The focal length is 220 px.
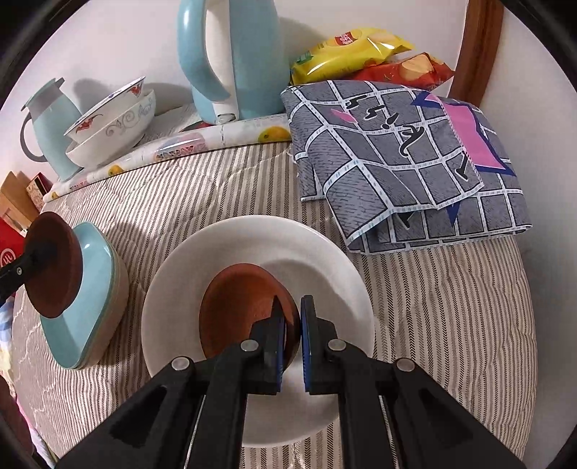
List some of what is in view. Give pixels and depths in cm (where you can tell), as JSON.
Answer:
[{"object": "white plate", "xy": [325, 260], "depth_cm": 11.7}, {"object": "blue plate", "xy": [90, 289]}, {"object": "small brown dish", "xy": [242, 310], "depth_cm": 12.2}, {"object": "striped quilt", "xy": [433, 325], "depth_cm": 14.3}, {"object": "striped bed cover", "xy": [451, 307], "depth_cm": 14.8}]

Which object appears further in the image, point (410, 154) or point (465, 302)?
point (410, 154)

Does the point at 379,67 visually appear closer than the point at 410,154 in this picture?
No

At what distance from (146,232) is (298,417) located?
0.721 ft

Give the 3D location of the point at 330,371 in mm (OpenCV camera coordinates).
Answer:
(13, 45, 69)

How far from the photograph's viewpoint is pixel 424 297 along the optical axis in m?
0.16

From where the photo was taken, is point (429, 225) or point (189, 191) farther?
point (189, 191)

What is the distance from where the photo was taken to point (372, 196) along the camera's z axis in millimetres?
131

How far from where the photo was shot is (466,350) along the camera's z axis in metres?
0.13

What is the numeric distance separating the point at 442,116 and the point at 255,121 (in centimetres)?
21.0

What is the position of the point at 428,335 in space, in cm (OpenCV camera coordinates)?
(10.7, 7.0, 14.1)

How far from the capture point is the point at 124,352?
0.466 feet

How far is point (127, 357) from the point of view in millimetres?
140

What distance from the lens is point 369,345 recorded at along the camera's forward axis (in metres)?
0.09

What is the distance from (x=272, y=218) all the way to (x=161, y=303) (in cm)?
8.1

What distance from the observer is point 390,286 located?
16.1 cm

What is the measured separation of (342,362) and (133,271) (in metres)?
0.21

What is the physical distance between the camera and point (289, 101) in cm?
18.4
